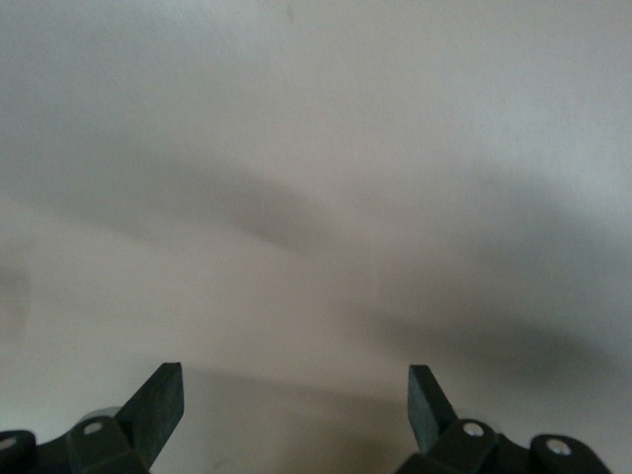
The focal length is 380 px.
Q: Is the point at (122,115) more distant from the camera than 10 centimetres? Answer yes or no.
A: yes
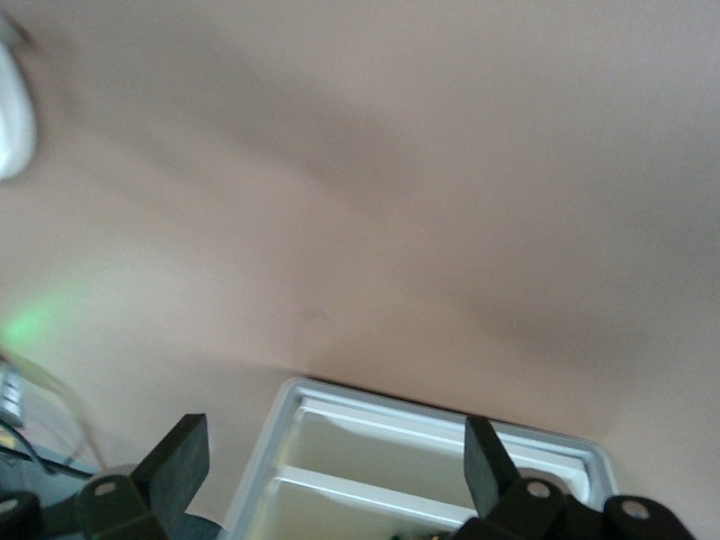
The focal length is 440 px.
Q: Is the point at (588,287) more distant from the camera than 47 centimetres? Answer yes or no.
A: no
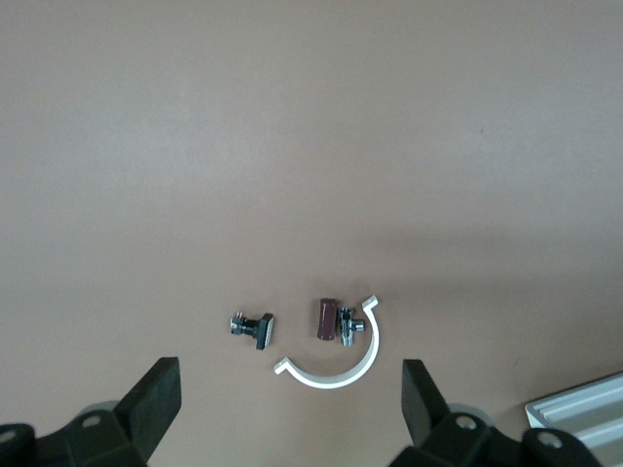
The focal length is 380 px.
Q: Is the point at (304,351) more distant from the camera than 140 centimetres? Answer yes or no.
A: no
